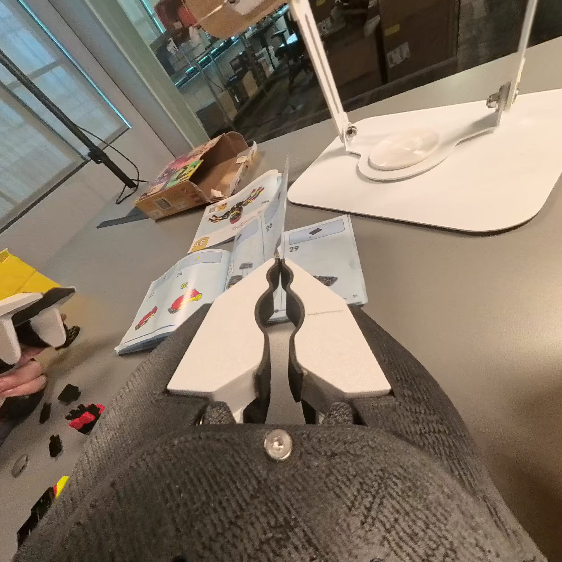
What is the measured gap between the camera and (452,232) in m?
0.169

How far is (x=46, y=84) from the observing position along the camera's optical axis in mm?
2289

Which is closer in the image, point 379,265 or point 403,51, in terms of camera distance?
point 379,265

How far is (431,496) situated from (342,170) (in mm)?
287

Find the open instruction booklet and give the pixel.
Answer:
[188,291]

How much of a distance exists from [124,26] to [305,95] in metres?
2.032

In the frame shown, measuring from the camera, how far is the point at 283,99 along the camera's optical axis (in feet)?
11.063

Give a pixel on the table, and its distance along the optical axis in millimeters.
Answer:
(456,334), 132 millimeters

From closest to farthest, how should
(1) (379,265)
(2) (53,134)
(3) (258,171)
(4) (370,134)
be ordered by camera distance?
(1) (379,265)
(4) (370,134)
(3) (258,171)
(2) (53,134)

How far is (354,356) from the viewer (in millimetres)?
74

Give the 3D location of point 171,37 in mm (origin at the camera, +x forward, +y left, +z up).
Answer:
(2797, 1293, 2890)

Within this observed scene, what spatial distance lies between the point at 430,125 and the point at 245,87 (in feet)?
14.112

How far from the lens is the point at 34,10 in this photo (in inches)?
85.18

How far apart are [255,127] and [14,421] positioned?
12.051 ft

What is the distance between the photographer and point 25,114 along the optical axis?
2.168m

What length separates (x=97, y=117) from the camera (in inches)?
103.01

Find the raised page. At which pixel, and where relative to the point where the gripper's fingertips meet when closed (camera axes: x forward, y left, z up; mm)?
[278, 212], offset (19, 1, 36)

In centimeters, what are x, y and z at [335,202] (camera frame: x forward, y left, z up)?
(24.4, -5.6, 8.1)

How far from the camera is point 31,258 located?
2.179m

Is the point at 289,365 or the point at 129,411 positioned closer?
the point at 129,411
